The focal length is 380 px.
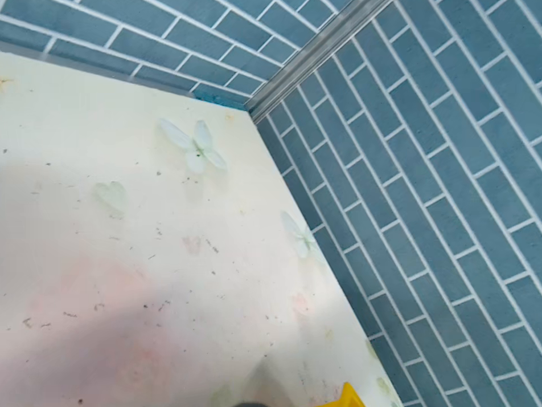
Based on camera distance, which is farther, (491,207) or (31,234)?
(491,207)

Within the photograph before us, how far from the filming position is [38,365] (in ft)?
0.797

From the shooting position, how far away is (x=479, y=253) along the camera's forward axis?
0.615 m

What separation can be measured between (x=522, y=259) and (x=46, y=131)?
25.37 inches

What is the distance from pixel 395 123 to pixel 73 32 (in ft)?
1.629

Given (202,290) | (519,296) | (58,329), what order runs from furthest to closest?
1. (519,296)
2. (202,290)
3. (58,329)

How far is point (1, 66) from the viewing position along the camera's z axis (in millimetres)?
339

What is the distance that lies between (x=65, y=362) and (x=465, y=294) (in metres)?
0.587

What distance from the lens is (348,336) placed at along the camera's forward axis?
593 millimetres

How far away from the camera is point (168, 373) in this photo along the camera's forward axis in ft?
1.033

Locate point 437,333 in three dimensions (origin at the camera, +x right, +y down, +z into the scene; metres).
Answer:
(0.277, 0.206, 0.649)

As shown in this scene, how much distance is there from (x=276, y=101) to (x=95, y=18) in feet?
1.295

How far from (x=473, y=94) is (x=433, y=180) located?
0.132 meters

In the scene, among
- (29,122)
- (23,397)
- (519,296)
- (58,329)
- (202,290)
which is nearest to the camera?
(23,397)

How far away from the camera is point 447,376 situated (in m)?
0.645

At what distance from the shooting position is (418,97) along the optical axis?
2.120 ft

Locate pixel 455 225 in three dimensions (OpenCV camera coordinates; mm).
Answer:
(293, 35, 629)

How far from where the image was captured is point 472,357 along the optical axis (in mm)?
626

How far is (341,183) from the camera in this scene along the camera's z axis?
714 millimetres

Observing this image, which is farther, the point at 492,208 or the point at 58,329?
the point at 492,208

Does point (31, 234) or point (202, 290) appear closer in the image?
point (31, 234)

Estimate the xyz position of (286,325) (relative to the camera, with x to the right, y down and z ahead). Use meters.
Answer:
(0.018, 0.146, 0.483)

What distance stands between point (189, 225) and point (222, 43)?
280 millimetres
